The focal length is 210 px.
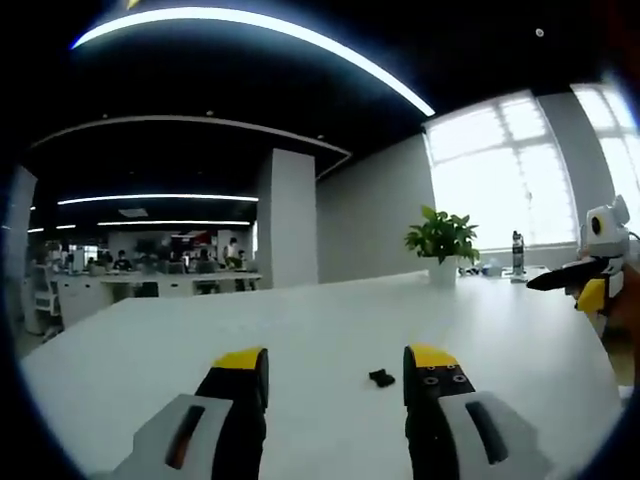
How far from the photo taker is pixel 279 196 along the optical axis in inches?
113.26

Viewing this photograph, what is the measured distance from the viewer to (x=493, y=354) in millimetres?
183

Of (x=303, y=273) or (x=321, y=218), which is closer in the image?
(x=303, y=273)

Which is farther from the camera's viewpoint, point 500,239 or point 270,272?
point 270,272

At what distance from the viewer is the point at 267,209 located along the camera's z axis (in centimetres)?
290.4

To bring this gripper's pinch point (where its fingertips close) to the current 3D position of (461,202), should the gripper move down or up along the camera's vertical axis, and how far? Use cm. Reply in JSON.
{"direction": "up", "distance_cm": 61.6}

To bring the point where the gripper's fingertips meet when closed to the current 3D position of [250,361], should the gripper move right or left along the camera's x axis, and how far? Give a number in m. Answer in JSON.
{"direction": "left", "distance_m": 0.036}

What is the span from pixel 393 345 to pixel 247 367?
0.25 m

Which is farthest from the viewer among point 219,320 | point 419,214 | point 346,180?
point 346,180

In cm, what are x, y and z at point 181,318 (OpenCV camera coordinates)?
(-34.9, 15.6, 39.1)

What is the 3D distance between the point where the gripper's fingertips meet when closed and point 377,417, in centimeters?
9.0

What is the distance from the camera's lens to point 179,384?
0.15 m

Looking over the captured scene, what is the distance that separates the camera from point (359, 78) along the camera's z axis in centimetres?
175.8

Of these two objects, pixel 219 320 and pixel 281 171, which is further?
pixel 281 171

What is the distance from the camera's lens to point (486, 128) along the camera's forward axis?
161.0 cm

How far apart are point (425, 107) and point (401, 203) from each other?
1.34 metres

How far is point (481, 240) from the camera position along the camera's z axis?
184.2 centimetres

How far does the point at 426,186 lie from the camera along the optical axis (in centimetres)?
239.0

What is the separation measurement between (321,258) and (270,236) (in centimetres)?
170.7

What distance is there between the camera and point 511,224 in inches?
60.69

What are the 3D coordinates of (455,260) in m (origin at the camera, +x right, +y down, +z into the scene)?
(0.555, 0.037, 0.821)

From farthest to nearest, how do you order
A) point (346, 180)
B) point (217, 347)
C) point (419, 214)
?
point (346, 180)
point (419, 214)
point (217, 347)

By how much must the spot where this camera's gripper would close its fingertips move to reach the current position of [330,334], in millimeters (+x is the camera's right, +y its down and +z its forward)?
(3, 91, 221)

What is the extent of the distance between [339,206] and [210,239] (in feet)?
10.45

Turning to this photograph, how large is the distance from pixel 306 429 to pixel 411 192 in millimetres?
2850

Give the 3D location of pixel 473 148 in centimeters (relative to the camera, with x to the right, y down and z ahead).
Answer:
(164.9, -119.1, 180.7)

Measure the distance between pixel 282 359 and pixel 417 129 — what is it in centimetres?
312.3
